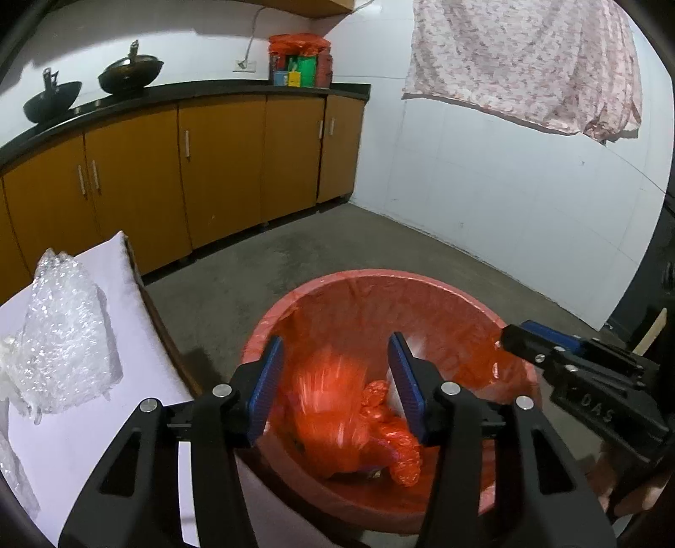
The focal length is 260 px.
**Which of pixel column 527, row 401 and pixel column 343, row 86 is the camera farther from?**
pixel column 343, row 86

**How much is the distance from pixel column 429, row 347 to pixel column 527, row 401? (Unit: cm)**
28.1 cm

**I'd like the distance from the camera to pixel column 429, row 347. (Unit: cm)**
33.0 cm

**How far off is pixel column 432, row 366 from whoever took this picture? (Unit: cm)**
9.2 cm

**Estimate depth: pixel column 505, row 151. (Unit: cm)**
100.4 cm

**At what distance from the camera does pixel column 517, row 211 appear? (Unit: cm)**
109.3 cm

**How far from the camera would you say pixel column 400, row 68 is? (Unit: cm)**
113.7 cm

